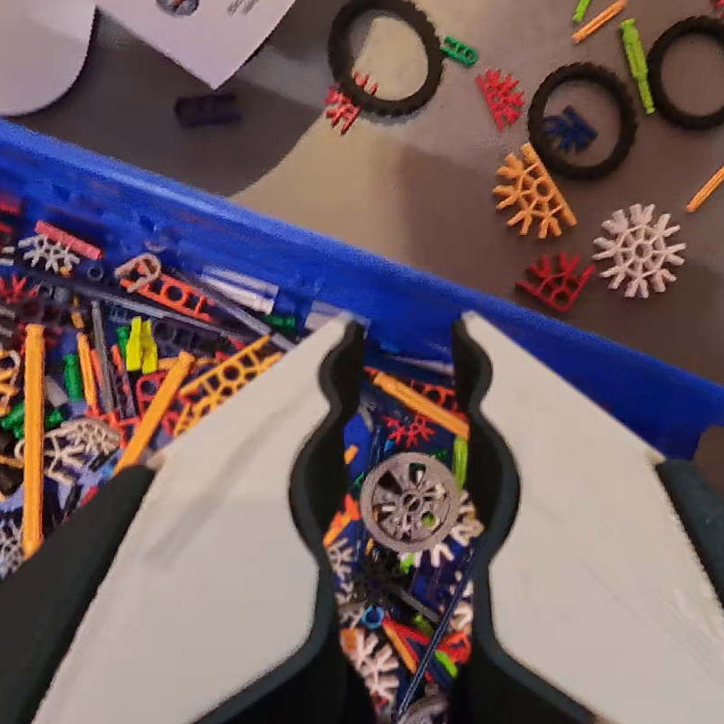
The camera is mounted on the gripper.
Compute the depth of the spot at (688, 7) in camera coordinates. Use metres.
0.294 m
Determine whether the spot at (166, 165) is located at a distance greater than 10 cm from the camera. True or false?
true
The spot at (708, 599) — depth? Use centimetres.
7.2 cm
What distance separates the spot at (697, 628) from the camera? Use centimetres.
6.9 cm
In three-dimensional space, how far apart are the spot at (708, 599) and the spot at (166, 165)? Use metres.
0.254 m
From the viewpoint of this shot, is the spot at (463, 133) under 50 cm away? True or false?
true
